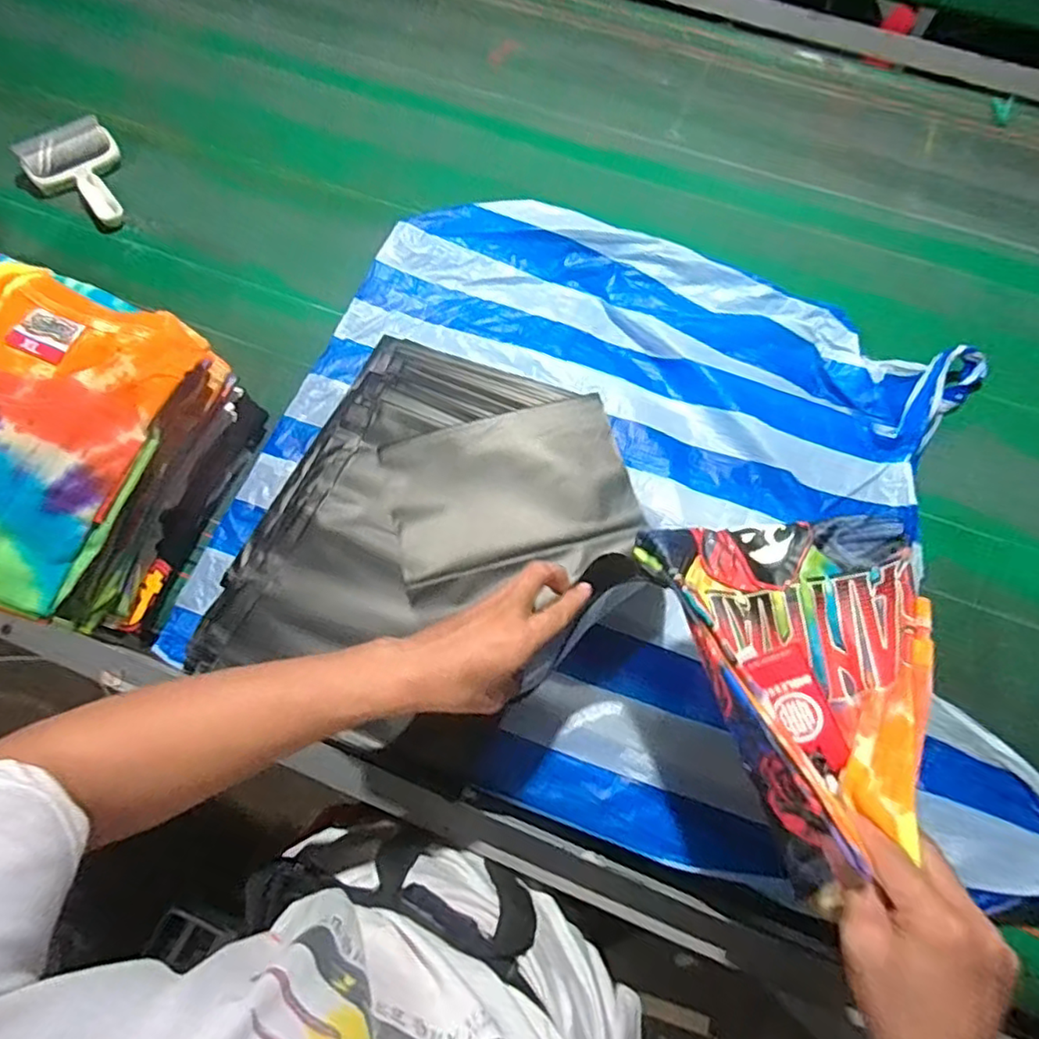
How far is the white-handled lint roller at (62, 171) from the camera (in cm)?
82.7
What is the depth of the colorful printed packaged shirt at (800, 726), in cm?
45.2
